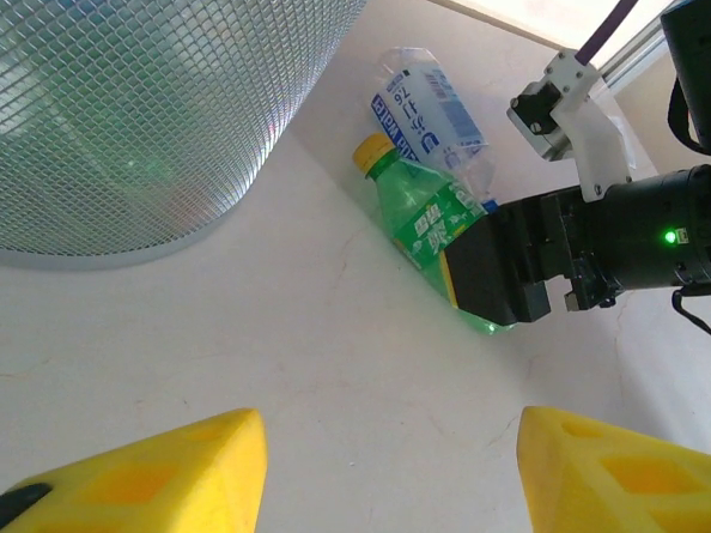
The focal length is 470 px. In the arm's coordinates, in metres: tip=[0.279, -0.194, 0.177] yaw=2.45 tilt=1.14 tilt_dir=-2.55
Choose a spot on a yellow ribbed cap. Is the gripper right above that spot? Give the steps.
Yellow ribbed cap: pixel (376, 146)
Going straight down, the gripper lands at: (204, 513)
Gap right in the image ≈ 0.061 m
Gap up in the image ≈ 0.229 m
Image right, in the arm's axes = (cos(yaw), sin(yaw)) = (cos(2.45), sin(2.45)) = (-0.770, 0.638)
Image up, in the arm's axes = (-sin(yaw), cos(yaw)) = (-0.638, -0.770)
Move = gap right × image right + gap up × image up = 0.061 × (-0.770, 0.638) + 0.229 × (-0.638, -0.770) = (-0.193, -0.137) m
New position = tip + move = (0.279, -0.194) + (-0.193, -0.137) = (0.086, -0.331) m
Distance to move = √((-0.193)² + (-0.137)²) = 0.237 m
Lined up (within 0.02 m)? 0.237 ≥ 0.02, so no
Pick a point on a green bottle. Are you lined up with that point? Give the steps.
Green bottle: pixel (426, 209)
Going straight down, the gripper lands at: (204, 513)
Gap right in the image ≈ 0.092 m
Gap up in the image ≈ 0.175 m
Image right, in the arm's axes = (cos(yaw), sin(yaw)) = (cos(2.45), sin(2.45)) = (-0.770, 0.638)
Image up, in the arm's axes = (-sin(yaw), cos(yaw)) = (-0.638, -0.770)
Move = gap right × image right + gap up × image up = 0.092 × (-0.770, 0.638) + 0.175 × (-0.638, -0.770) = (-0.182, -0.076) m
New position = tip + move = (0.279, -0.194) + (-0.182, -0.076) = (0.097, -0.270) m
Distance to move = √((-0.182)² + (-0.076)²) = 0.197 m
Lined up (within 0.02 m)? 0.197 ≥ 0.02, so no
